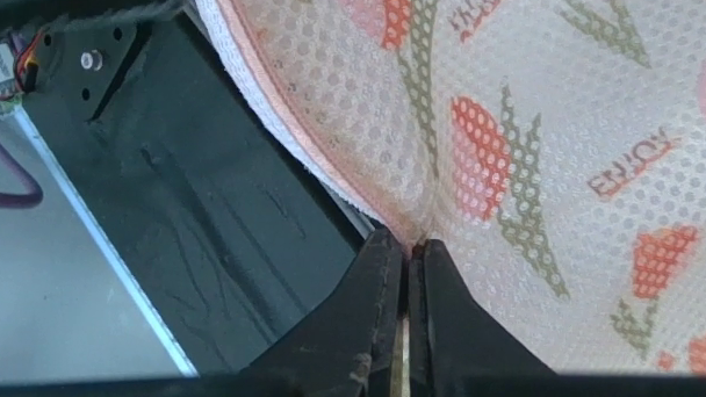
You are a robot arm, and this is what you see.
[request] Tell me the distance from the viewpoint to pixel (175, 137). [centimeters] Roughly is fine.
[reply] It's roughly 36 cm from the lens.
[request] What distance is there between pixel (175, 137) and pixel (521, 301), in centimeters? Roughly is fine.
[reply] Just about 23 cm.
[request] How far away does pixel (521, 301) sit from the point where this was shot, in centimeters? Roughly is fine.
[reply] Its depth is about 17 cm.
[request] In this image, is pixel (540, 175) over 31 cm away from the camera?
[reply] Nope
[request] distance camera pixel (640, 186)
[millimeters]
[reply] Approximately 183 mm.
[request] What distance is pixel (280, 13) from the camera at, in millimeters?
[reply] Maybe 128 mm.
